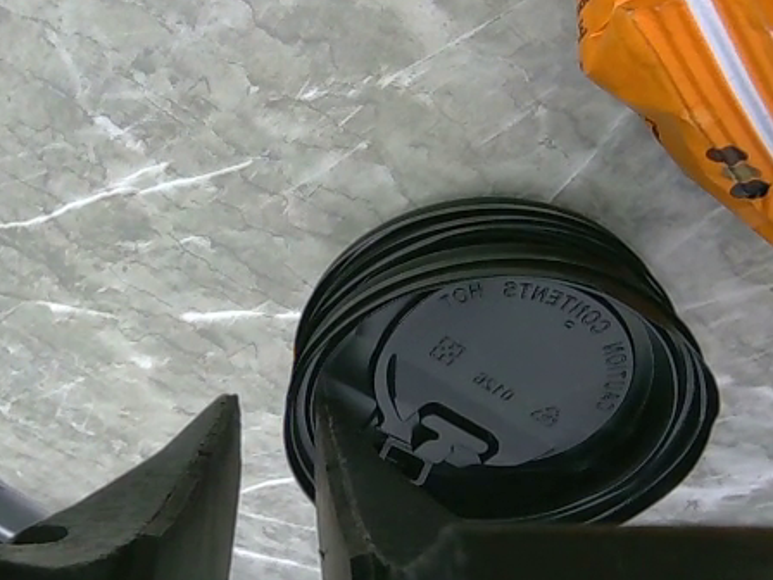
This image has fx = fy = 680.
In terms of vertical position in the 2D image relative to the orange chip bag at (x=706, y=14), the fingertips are further down.
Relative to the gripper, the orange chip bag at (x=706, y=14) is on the right.
